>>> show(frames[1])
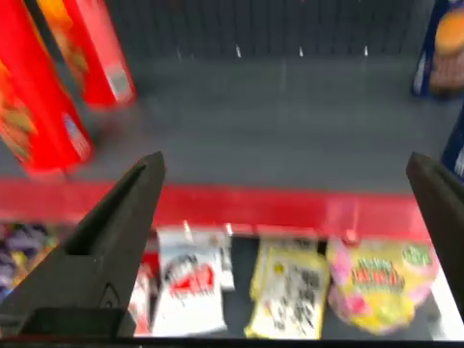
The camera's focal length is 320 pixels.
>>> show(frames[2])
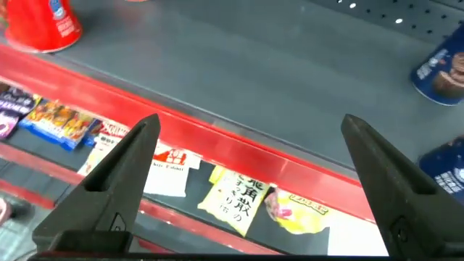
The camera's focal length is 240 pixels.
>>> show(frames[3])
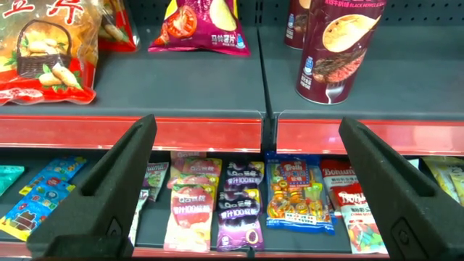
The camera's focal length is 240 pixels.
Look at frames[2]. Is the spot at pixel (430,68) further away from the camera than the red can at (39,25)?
yes
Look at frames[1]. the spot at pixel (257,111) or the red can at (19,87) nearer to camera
red can at (19,87)
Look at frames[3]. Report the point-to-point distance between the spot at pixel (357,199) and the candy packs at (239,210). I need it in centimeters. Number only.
30.5
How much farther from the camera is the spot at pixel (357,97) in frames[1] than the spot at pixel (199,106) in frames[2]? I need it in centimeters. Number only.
14.2
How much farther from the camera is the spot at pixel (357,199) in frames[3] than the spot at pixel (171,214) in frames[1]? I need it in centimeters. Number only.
31.6
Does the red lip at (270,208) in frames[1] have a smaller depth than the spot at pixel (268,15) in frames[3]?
yes
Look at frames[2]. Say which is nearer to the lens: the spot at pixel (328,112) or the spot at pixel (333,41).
spot at pixel (328,112)
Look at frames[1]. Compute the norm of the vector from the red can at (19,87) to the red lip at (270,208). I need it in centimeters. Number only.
22.9
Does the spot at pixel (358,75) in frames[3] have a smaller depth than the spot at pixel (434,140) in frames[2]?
no
